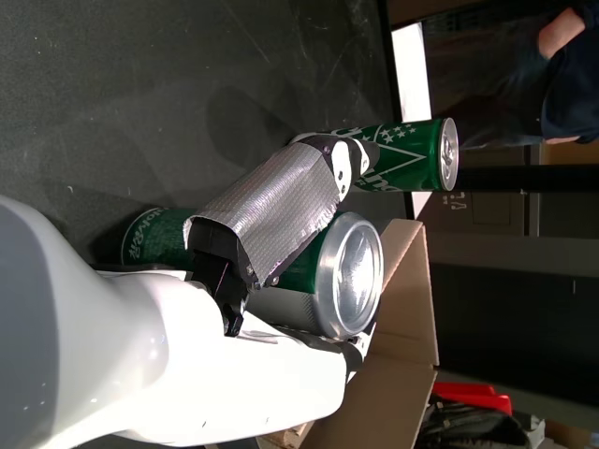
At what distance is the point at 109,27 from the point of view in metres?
0.184

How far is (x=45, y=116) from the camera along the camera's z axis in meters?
0.161

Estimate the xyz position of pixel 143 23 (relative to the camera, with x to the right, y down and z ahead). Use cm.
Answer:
(-8.7, -11.1, 20.0)

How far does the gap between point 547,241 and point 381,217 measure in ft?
6.194

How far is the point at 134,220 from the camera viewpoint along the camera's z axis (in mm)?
198

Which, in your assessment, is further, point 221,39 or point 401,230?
point 401,230

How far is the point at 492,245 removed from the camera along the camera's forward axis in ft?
6.895

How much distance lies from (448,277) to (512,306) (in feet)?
1.353

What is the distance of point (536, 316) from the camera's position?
223.5cm

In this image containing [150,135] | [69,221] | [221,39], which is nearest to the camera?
[69,221]

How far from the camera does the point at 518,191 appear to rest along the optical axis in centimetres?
65.6

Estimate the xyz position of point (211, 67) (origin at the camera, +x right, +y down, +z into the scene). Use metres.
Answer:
(-0.061, -0.105, 0.242)

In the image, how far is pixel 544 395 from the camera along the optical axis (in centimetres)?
240.5

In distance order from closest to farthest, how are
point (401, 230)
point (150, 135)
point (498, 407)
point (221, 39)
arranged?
point (150, 135) → point (221, 39) → point (401, 230) → point (498, 407)

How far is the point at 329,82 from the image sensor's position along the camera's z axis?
1.221ft

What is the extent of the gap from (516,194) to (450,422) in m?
1.275

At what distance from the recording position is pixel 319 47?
13.97 inches

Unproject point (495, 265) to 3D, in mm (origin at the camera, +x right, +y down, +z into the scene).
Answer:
(1140, 230, 2163)

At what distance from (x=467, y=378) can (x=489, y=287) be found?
0.807 m

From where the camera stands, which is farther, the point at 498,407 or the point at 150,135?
the point at 498,407

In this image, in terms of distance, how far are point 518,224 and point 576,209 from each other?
10.30 inches

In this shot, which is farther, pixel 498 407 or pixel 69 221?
pixel 498 407

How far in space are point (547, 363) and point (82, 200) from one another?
9.618 feet
